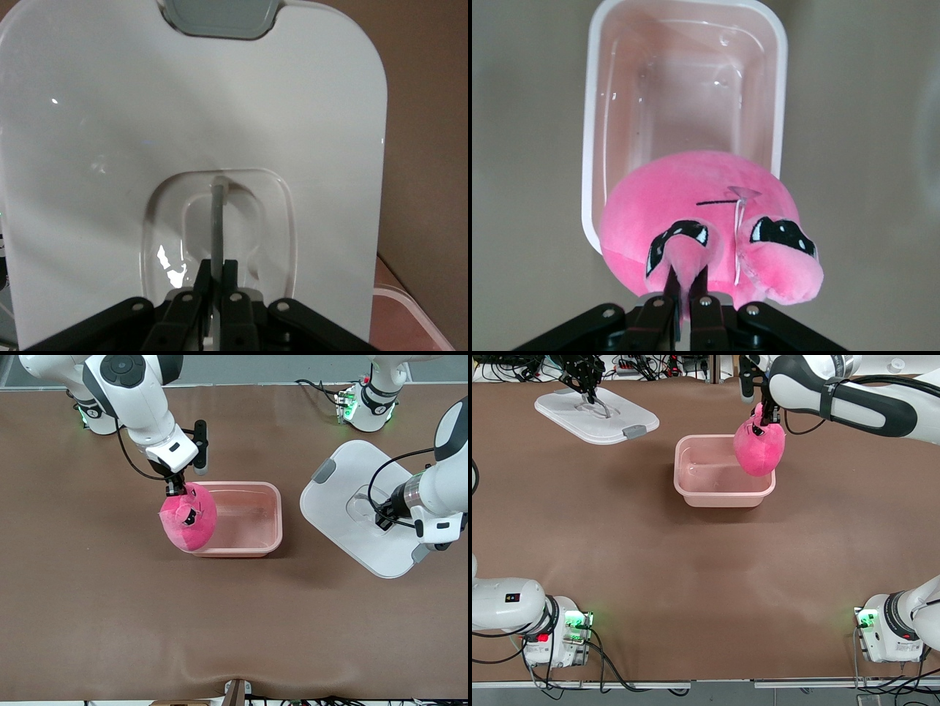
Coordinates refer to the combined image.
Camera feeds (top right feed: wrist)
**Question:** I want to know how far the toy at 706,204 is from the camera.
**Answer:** Roughly 199 millimeters.

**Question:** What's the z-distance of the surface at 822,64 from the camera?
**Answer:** 486 millimeters, roughly.

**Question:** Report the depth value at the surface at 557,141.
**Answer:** Around 466 millimeters.

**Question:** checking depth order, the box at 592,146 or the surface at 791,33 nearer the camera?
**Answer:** The box at 592,146 is nearer the lens.

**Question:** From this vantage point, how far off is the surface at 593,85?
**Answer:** Roughly 332 millimeters.

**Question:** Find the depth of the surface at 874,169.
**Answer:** 498 millimeters.

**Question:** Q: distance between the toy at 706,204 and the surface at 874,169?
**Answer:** Best guess: 422 millimeters.

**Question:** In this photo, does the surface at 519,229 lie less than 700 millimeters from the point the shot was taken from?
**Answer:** Yes

